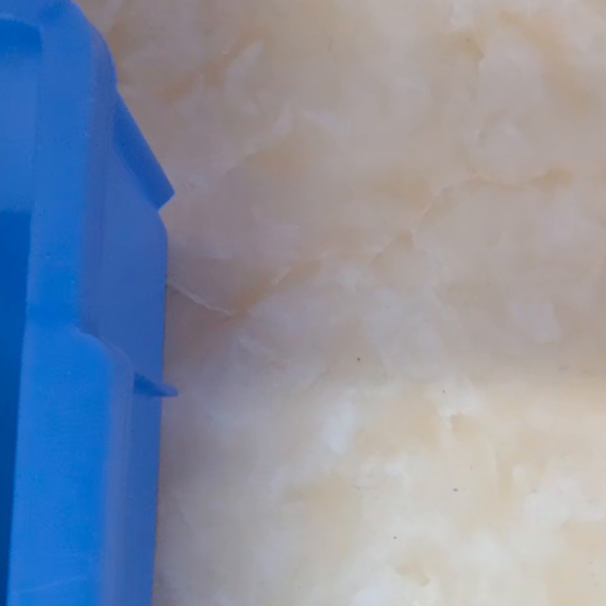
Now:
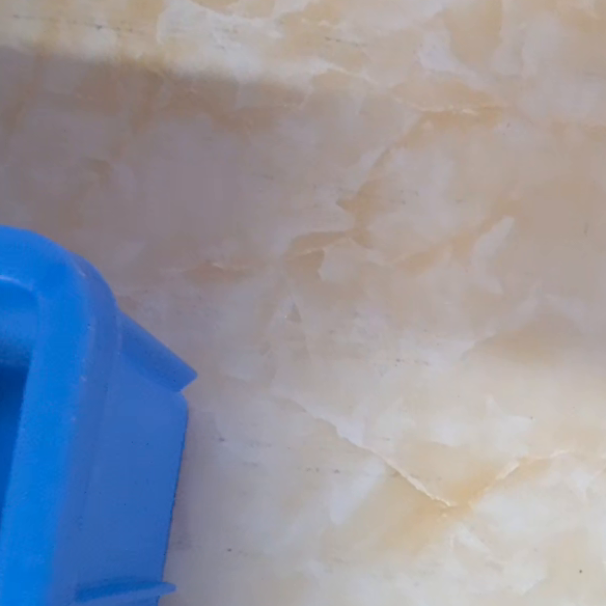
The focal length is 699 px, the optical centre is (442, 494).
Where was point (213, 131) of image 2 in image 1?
out of view
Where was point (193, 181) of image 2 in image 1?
out of view
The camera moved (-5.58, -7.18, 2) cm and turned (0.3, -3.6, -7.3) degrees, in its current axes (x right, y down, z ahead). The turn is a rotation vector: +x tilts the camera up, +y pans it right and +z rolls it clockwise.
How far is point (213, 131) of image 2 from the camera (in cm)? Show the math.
Match in image 1: out of view, so can't triangulate
Depth: about 24.8 cm
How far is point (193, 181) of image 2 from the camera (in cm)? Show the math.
Match in image 1: out of view, so can't triangulate
Depth: about 24.7 cm
